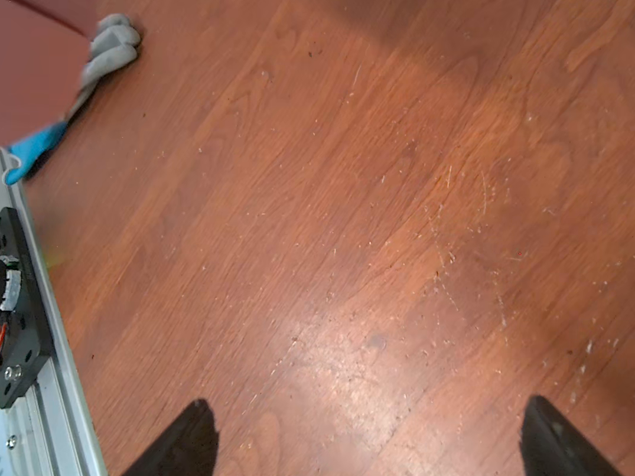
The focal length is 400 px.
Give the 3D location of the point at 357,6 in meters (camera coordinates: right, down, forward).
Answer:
(0.026, -0.142, 0.245)

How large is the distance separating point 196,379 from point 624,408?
0.760 feet

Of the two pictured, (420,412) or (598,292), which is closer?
(598,292)

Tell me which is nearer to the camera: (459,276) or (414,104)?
(459,276)

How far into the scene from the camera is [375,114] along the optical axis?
0.225 metres

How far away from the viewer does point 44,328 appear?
39.3 centimetres

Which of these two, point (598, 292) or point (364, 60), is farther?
point (364, 60)

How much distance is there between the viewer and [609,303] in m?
0.146

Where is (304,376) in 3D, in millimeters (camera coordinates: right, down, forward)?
(-5, 69, 227)

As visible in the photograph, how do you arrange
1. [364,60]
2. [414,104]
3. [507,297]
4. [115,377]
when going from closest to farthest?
[507,297]
[414,104]
[364,60]
[115,377]

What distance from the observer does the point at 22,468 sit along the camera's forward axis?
0.369m

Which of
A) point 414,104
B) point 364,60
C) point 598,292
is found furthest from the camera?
point 364,60

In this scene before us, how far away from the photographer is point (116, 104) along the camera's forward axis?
0.408 metres

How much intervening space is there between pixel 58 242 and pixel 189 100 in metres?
0.196

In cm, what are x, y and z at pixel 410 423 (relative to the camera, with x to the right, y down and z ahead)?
(4.4, 7.9, 18.8)

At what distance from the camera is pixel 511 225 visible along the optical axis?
17.2 centimetres

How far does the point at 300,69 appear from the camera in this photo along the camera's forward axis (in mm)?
267

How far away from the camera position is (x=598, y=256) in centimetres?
15.0

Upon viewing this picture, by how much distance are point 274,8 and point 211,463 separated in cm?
28.8

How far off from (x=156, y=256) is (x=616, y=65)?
314mm

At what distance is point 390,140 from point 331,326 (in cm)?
10.1

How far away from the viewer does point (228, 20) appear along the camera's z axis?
326 mm

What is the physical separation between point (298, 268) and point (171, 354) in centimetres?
11.6
